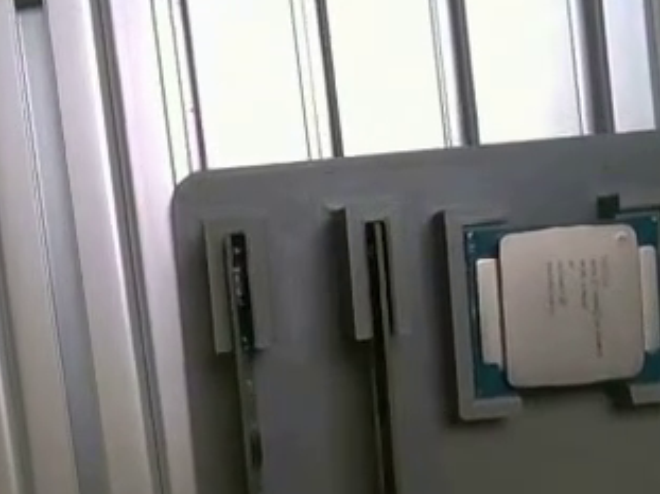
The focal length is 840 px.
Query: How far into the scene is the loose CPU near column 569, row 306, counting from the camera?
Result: 23.2 cm
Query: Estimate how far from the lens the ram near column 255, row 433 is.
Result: 22.8 cm
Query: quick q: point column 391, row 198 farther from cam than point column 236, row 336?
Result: Yes
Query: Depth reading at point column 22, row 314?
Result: 23.7 cm
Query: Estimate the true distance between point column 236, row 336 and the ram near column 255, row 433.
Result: 3.4 cm
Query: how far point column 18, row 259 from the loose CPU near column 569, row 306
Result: 15.6 cm
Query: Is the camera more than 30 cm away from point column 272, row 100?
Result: No
